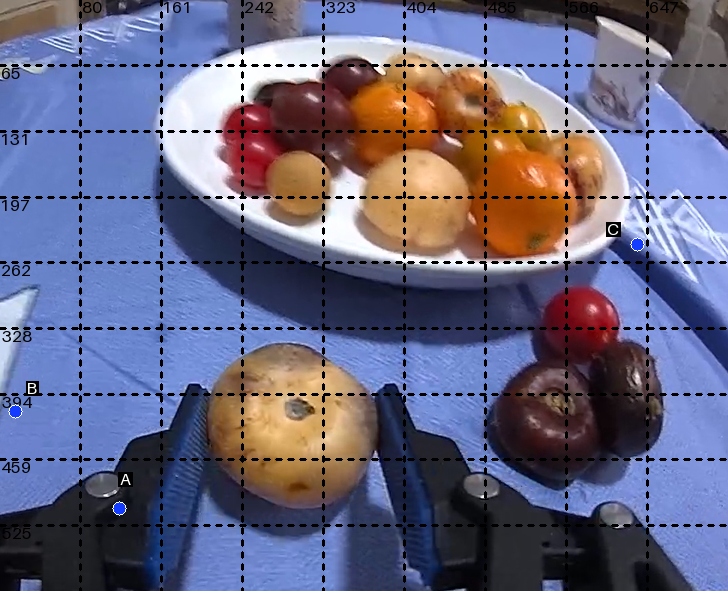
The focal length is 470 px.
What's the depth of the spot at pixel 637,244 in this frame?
22.4 centimetres

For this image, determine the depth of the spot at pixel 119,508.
6.8 centimetres

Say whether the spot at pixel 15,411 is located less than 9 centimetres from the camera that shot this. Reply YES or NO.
NO

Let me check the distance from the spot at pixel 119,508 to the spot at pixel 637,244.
25.6 centimetres

